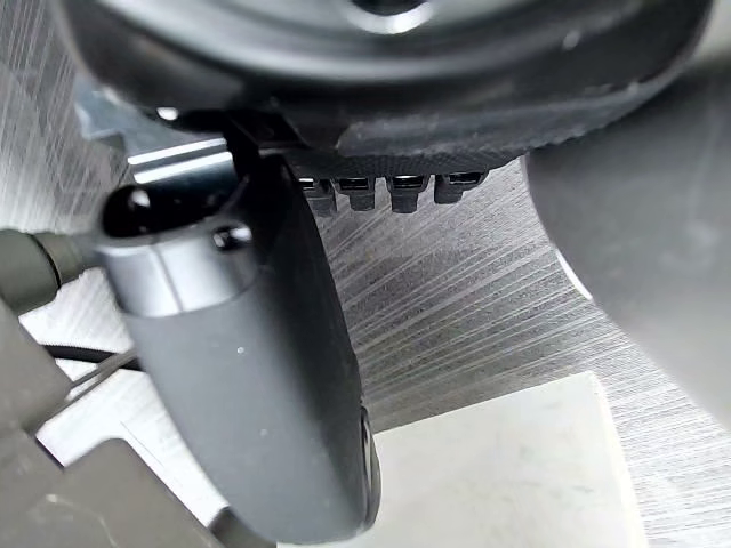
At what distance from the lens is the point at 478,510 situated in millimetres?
547

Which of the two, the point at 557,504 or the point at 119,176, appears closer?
the point at 557,504

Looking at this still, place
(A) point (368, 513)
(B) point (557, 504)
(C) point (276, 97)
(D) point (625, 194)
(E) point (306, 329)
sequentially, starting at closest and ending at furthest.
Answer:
(C) point (276, 97) → (E) point (306, 329) → (A) point (368, 513) → (D) point (625, 194) → (B) point (557, 504)

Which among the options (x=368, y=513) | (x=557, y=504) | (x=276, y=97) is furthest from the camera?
(x=557, y=504)

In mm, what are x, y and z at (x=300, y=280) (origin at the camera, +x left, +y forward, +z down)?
(14, 70, 1)

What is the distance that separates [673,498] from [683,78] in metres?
1.024

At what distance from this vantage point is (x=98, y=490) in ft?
0.592

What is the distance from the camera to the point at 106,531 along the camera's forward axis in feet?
0.572

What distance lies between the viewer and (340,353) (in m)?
0.086

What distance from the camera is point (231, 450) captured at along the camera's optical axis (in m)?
0.071

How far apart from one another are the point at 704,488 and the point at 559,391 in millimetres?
425

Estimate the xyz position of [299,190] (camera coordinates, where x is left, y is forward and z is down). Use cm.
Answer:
(1.6, 7.6, -1.9)

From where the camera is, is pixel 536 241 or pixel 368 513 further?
pixel 536 241

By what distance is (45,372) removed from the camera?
0.167 m

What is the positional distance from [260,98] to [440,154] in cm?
4.0

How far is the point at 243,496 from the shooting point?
78 millimetres

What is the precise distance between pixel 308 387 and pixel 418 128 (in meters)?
0.055

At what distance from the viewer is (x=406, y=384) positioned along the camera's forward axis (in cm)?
85.2

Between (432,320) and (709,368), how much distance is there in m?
0.620

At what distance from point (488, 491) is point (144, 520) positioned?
537mm

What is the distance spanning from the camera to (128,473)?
19.3 centimetres

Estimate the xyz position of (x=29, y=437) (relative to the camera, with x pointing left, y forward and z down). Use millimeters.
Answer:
(162, 160, 76)

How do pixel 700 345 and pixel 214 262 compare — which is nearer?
pixel 214 262
